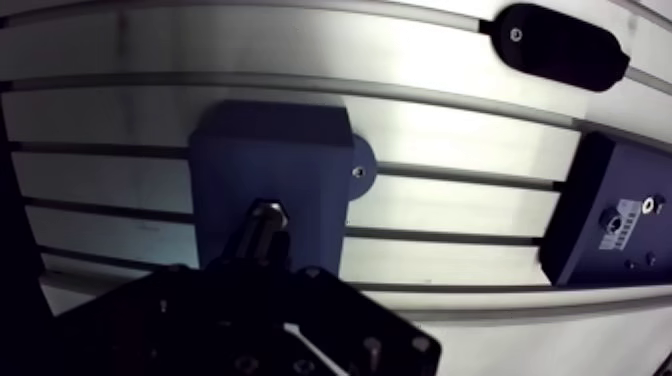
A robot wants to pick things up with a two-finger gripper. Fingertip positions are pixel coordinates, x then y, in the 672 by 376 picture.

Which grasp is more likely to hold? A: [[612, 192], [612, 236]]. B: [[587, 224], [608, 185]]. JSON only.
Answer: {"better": "A", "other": "misses"}

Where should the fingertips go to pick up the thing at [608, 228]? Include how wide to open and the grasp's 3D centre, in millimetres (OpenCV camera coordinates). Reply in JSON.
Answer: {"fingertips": [[593, 237], [622, 198]], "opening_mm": 42, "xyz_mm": [230, 16, 259]}

